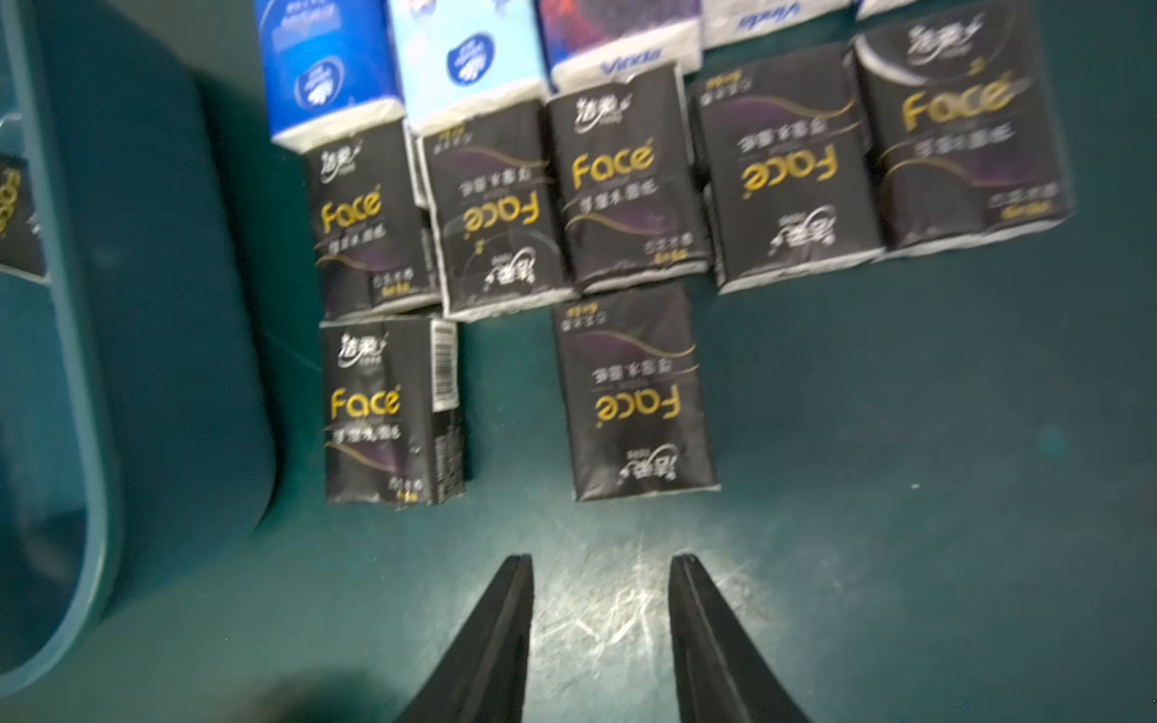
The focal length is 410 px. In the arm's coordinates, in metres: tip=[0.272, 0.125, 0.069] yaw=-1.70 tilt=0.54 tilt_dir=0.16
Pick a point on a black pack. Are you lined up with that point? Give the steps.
Black pack: pixel (640, 450)
Going straight down, the gripper lands at: (612, 509)
Error right in the picture ≈ 0.011 m
Error up in the picture ≈ 0.024 m
Picture right, in the arm's axes = (cos(yaw), sin(yaw)) = (cos(-1.70), sin(-1.70)) = (-0.129, -0.992)
Picture up, in the arm's axes = (-sin(yaw), cos(yaw)) = (0.992, -0.129)
Move = error right × picture right + error up × picture up = 0.011 × (-0.129, -0.992) + 0.024 × (0.992, -0.129) = (0.022, -0.014) m
Goal = tip + move = (0.272, 0.125) + (0.022, -0.014) = (0.294, 0.111) m
Length of the move = √(0.022² + (-0.014)²) = 0.026 m
Lined up (within 0.02 m)? 0.026 ≥ 0.02, so no
